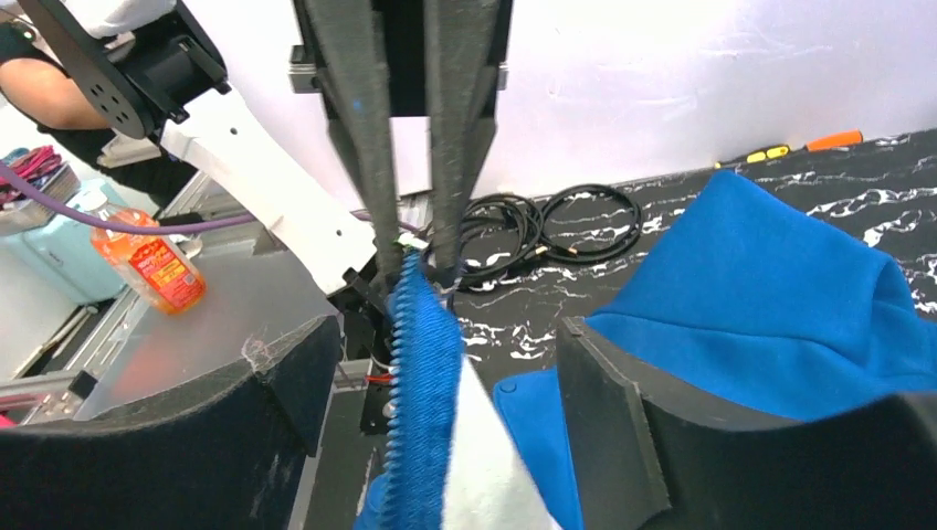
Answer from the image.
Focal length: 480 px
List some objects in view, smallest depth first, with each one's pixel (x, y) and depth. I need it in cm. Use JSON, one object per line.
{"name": "orange screwdriver", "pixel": [851, 137], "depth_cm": 63.6}
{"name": "orange drink bottle", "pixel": [154, 266], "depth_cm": 67.2}
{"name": "coiled black cable", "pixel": [511, 212], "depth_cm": 68.6}
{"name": "light blue box", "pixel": [61, 252], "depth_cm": 194.9}

